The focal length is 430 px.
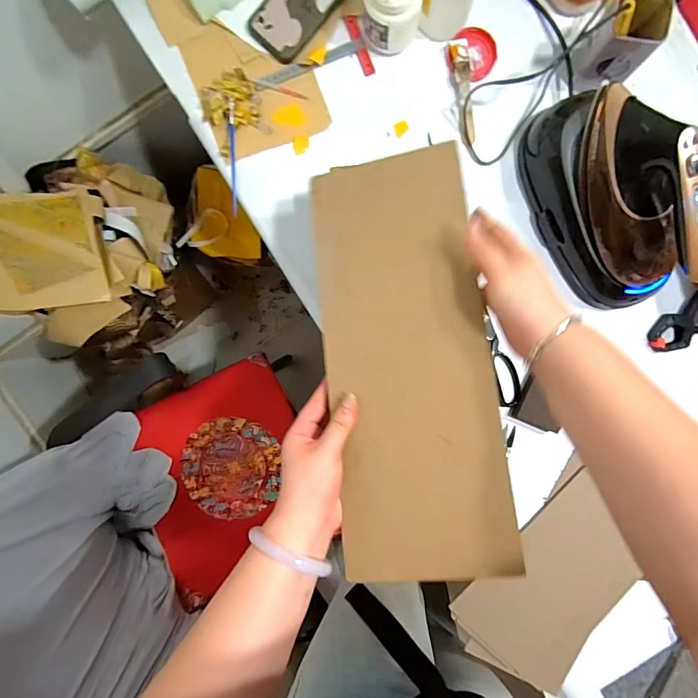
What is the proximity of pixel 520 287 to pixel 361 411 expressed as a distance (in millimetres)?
195

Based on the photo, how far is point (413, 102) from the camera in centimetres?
64.0

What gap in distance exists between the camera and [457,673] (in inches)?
26.98

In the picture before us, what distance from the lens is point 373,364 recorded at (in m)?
0.44

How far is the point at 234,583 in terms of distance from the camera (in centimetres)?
37.4

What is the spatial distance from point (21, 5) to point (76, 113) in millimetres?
189

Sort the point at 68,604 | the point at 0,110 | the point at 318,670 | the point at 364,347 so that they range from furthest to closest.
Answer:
the point at 0,110 > the point at 68,604 > the point at 318,670 > the point at 364,347

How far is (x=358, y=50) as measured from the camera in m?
0.64

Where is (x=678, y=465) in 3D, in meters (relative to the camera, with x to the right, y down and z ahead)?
(0.223, 0.079, 0.271)

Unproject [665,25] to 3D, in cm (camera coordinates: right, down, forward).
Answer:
(39.5, -40.2, 52.4)

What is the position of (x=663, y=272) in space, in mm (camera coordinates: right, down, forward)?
(437, -105, 568)

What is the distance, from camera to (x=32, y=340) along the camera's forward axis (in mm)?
1126

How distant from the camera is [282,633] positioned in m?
0.37

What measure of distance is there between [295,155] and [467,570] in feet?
1.93

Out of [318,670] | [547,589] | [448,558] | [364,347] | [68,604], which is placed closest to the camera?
[448,558]

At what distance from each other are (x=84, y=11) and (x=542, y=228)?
699 millimetres

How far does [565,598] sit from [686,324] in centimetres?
44.6

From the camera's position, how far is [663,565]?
0.27m

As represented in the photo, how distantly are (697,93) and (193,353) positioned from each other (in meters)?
1.32

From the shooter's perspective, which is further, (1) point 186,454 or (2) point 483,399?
(1) point 186,454

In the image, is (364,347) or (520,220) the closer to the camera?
(364,347)

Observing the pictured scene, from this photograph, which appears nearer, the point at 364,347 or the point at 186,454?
the point at 364,347

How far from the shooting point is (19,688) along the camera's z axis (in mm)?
653
